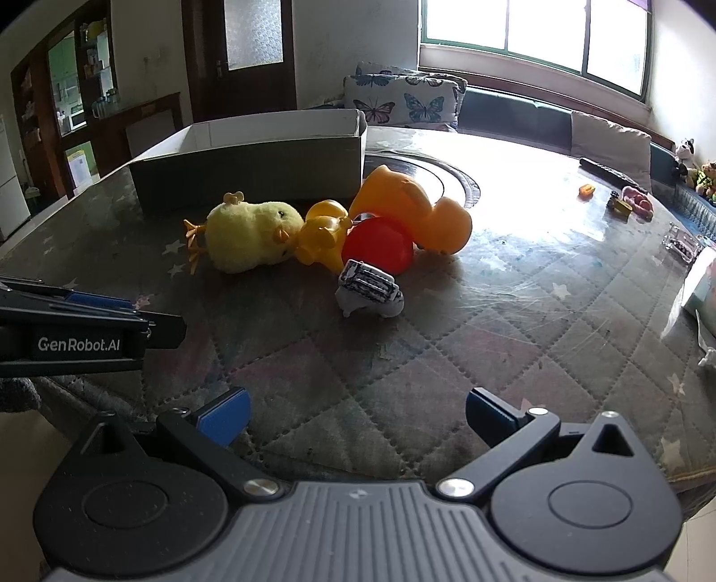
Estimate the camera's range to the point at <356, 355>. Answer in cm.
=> That's 18 cm.
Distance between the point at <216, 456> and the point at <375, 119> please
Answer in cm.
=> Best guess: 174 cm.
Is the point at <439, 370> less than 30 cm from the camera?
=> yes
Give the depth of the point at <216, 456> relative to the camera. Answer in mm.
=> Approximately 64 mm.
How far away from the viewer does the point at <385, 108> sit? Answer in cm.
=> 145 cm, roughly.
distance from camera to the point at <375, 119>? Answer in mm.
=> Estimated at 1488 mm.
